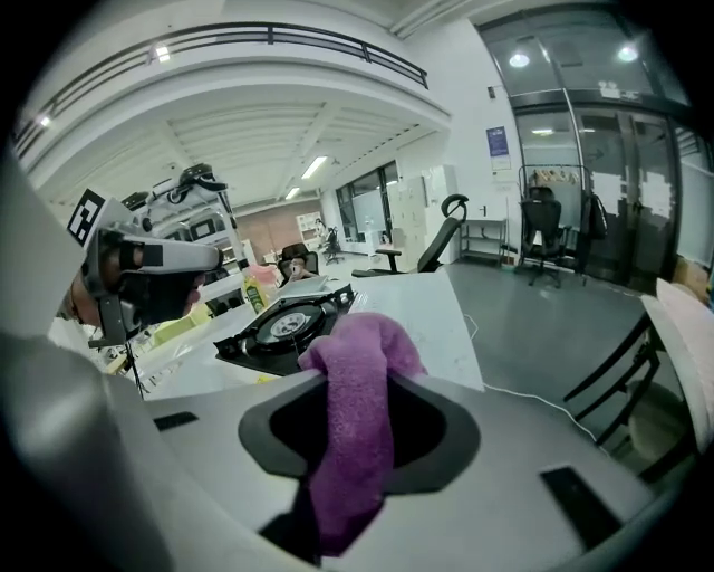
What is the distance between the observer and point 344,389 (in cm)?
7.6

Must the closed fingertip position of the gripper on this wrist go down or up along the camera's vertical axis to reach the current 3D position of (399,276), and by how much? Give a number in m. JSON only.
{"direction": "up", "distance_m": 0.089}

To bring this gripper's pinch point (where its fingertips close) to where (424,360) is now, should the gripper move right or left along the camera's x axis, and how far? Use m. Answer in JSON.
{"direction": "right", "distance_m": 0.108}

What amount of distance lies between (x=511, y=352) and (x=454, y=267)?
6.009 ft

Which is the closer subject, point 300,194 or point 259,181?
point 259,181

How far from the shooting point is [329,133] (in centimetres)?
232.5

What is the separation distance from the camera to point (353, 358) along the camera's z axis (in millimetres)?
83

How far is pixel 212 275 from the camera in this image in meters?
1.541

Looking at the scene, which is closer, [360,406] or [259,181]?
[360,406]

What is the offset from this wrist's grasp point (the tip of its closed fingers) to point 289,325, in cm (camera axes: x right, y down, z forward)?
(-12.7, 1.9, 18.9)

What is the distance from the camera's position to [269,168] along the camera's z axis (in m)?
2.991

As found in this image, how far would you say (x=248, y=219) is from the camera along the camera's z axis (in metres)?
4.802

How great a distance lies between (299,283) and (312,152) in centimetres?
364.0

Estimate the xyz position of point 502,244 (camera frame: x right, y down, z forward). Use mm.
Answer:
(2128, -644, 2071)

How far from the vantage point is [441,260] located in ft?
9.230

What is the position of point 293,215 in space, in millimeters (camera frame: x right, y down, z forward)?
(-2373, -2518, 5433)

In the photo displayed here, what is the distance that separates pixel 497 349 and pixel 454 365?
4.239 feet

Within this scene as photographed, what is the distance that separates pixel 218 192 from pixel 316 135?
6.422 feet

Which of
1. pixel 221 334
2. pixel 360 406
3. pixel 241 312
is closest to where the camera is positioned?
pixel 360 406

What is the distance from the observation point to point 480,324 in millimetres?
1346

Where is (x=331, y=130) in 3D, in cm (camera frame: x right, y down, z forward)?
(-50.3, -265.3, 222.8)

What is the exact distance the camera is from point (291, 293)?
0.670m

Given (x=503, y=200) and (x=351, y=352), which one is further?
(x=503, y=200)

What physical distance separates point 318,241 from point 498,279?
5.364 m

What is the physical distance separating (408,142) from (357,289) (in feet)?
12.414

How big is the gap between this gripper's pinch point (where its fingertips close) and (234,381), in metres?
0.194

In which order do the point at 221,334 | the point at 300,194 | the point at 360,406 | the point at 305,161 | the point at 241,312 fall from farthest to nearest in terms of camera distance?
the point at 300,194, the point at 305,161, the point at 241,312, the point at 221,334, the point at 360,406
